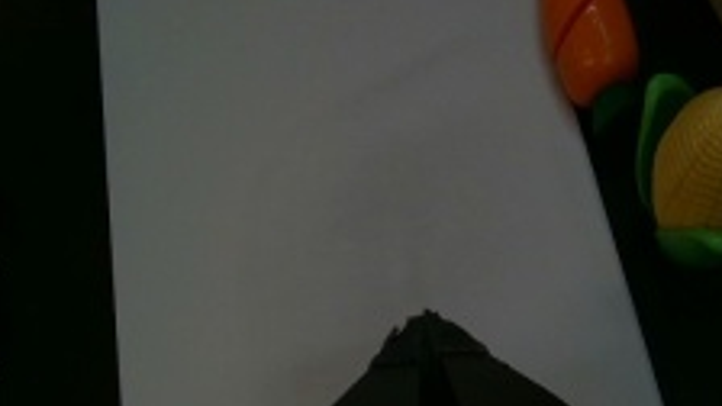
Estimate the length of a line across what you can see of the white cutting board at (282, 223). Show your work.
Real size ~ 27.5 cm
Edge pixels: (118, 273), (578, 134)
Size in pixels = sqrt((578 - 118)**2 + (273 - 134)**2) = 481 px
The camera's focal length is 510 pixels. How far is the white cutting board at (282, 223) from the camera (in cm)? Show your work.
Distance from the camera = focal length * real size / size in pixels = 510 * 27.5 / 481 = 29.2 cm
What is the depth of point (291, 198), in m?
0.290
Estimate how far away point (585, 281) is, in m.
0.239
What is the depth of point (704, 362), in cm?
21.9
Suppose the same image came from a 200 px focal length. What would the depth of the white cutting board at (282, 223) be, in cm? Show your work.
Distance from the camera = focal length * real size / size in pixels = 200 * 27.5 / 481 = 11.4 cm
